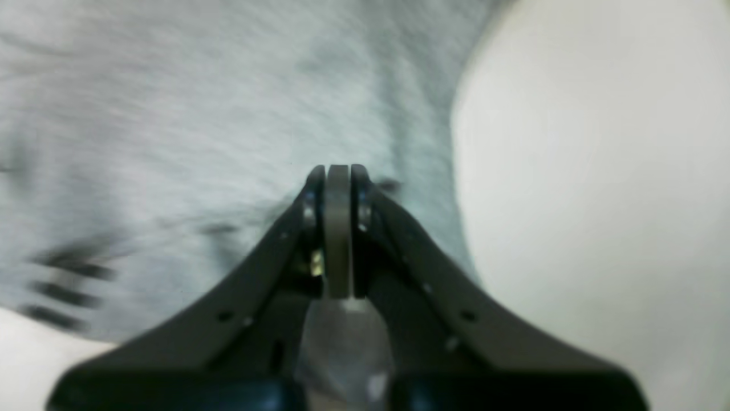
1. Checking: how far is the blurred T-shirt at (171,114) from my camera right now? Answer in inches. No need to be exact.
6 inches
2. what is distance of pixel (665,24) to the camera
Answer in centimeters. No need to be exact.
13 centimeters
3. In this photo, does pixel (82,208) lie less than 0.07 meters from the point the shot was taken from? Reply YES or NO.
NO
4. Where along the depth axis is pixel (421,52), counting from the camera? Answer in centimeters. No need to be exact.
14 centimeters
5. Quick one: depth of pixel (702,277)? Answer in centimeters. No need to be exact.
13 centimeters
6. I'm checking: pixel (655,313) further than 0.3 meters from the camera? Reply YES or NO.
NO
